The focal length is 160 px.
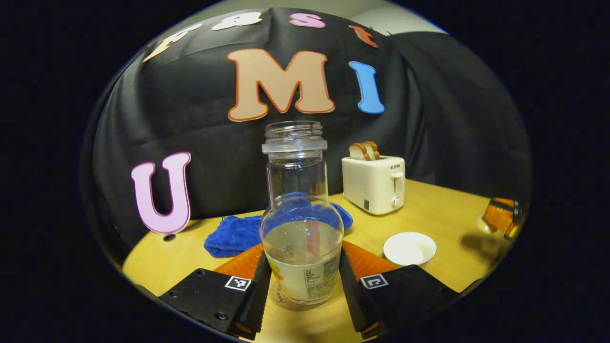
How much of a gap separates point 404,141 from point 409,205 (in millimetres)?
469

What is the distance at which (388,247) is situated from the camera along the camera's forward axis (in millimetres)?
194

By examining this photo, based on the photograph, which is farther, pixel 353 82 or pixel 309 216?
pixel 353 82

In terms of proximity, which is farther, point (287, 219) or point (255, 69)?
point (255, 69)

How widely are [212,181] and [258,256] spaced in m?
0.505

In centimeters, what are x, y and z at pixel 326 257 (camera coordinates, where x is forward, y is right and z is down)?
(9.1, 1.4, 6.5)

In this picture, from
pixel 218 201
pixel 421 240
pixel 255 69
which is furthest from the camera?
pixel 218 201

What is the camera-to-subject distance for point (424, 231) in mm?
270

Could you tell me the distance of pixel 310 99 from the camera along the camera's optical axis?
0.508m

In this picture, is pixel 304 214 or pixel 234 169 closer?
pixel 304 214

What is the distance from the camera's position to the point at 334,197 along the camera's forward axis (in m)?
0.641

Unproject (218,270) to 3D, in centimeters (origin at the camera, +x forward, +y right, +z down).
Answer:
(7.2, -5.9, 7.5)

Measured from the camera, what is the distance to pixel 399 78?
612 millimetres

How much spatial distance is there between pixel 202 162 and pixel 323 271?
21.91 inches

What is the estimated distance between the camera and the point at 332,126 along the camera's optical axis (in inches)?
23.09

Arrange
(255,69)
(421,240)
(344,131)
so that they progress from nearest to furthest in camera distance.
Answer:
(421,240) < (255,69) < (344,131)

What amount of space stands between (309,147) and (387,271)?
3.98 inches

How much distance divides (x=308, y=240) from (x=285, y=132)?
0.077 metres

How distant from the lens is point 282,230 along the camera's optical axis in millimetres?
91

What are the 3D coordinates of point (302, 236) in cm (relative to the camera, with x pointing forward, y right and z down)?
(8.9, -0.2, 4.4)

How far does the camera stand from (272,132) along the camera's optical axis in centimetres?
8.9

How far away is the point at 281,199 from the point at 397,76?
40.39 inches

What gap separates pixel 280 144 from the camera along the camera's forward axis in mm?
87
